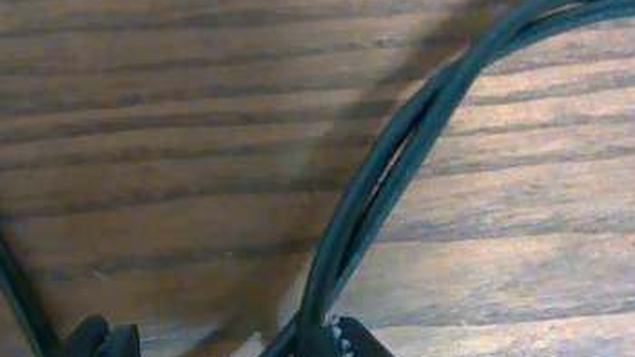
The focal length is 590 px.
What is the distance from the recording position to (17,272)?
0.333 feet

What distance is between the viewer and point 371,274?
12.5cm

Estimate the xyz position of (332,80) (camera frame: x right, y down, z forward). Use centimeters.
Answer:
(0.3, -2.0, 12.1)

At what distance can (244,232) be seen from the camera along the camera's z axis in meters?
0.116

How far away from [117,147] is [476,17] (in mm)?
81

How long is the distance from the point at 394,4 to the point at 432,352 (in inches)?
2.88

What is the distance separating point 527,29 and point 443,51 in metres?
0.019

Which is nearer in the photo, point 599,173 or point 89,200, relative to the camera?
point 89,200

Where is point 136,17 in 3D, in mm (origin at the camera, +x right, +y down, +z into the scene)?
(-34, -31, 108)

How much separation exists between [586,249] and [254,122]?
0.080m

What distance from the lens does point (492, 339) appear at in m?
0.135

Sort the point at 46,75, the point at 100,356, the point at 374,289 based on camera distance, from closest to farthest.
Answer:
the point at 100,356 < the point at 46,75 < the point at 374,289

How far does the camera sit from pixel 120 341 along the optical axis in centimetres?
7.9

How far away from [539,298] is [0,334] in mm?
112

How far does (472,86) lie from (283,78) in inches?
1.65

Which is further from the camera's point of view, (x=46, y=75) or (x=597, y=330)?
(x=597, y=330)

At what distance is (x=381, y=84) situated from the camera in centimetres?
12.5

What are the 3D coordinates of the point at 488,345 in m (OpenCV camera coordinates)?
(0.036, 0.035, 0.135)

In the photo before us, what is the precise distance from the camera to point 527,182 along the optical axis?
137 millimetres

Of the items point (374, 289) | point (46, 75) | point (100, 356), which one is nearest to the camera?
point (100, 356)

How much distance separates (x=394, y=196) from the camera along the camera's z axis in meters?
0.125

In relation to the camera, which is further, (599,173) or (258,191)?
(599,173)

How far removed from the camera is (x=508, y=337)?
137mm
